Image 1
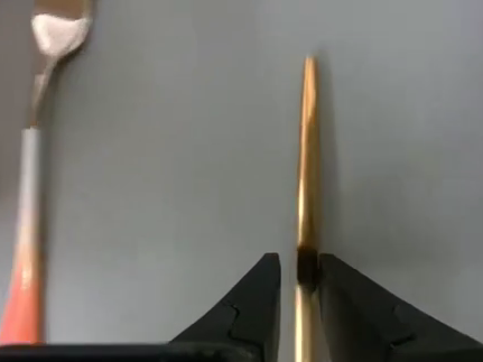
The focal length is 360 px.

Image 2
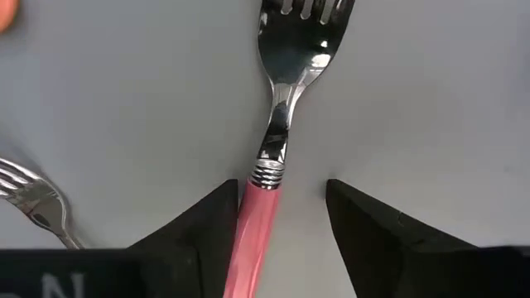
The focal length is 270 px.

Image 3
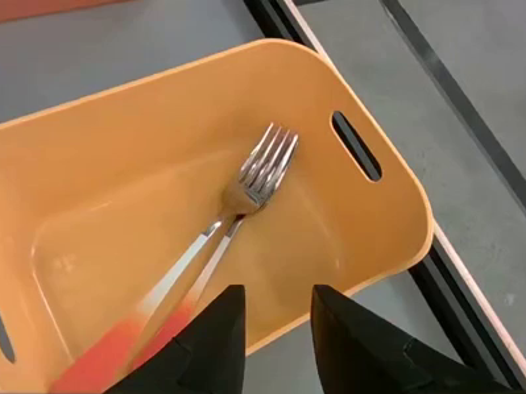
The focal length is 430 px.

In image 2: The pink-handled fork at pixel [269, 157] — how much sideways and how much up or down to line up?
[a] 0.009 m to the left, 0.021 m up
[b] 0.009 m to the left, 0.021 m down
a
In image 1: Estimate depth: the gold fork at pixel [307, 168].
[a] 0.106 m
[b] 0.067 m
a
